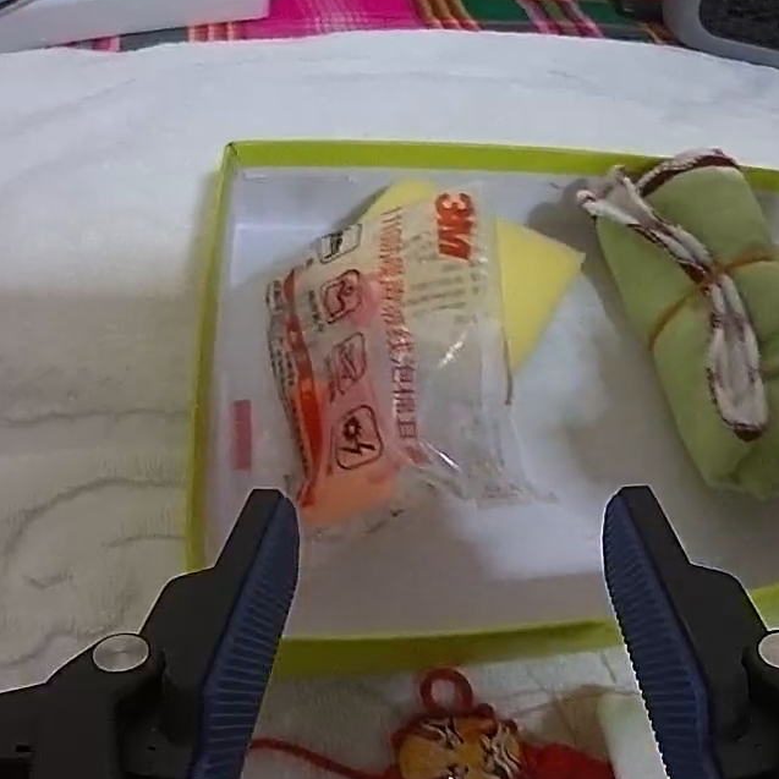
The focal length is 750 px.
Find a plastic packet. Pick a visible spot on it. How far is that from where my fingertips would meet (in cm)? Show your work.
Where the fingertips would meet: pixel (445, 507), depth ≈ 13.1 cm
Plastic packet: pixel (390, 360), depth ≈ 16.3 cm
Ahead = object depth − fingertip depth = 16.3 − 13.1 = 3.2 cm
Right of the fingertips ≈ -1.2 cm
Down from the fingertips ≈ -2.4 cm
Total distance = √(ahead² + right² + down²) = √(3.2² + (-1.2)² + (-2.4)²) = 4.2 cm
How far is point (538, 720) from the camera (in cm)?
15.8
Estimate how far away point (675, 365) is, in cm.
20.2
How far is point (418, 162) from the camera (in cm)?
23.4
